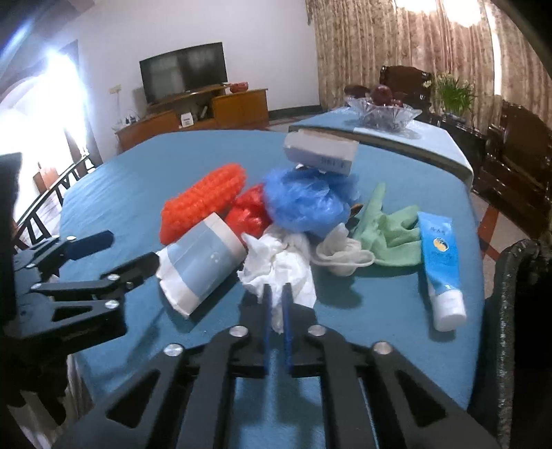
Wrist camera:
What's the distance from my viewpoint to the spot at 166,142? I'd estimate 0.702 m.
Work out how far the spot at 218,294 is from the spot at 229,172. Looks like 0.124 m.
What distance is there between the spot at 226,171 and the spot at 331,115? About 0.721 m.
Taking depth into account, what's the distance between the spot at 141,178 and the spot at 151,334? They're about 0.419 m apart.
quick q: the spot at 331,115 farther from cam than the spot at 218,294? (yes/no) yes
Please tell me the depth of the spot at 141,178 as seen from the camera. Depth: 0.422 m.
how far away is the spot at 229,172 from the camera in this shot I'd say 0.214 m.
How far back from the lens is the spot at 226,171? It's 0.214 m away.
